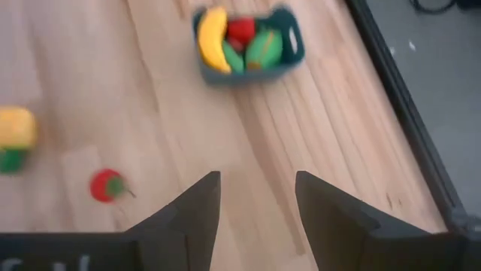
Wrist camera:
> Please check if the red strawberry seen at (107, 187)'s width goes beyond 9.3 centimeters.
No.
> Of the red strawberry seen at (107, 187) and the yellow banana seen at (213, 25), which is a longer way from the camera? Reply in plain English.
Of the pair the red strawberry seen at (107, 187) and the yellow banana seen at (213, 25), the one farther out is the yellow banana.
